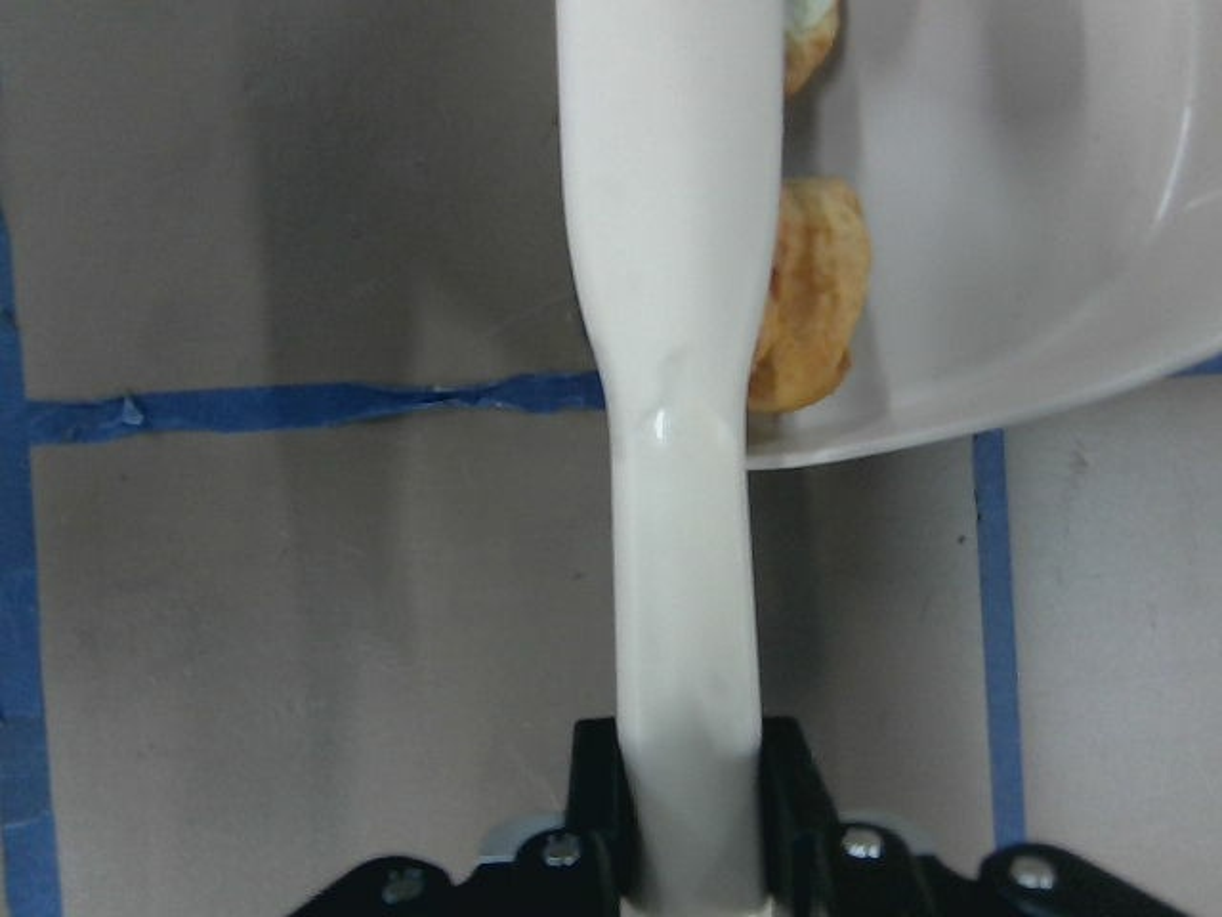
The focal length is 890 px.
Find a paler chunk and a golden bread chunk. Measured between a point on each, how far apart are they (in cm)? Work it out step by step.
Paler chunk: pixel (816, 35), depth ≈ 20.8 cm
Golden bread chunk: pixel (806, 289), depth ≈ 20.1 cm
Gap in the image plane ≈ 6.1 cm
Depth gap = 20.8 − 20.1 = 0.7 cm
Straight-line distance = √(gap in the image plane² + depth gap²) = √(6.1² + 0.7²) = 6.1 cm
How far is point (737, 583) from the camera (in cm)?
14.8
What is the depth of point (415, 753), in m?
0.207
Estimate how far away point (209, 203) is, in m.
0.197
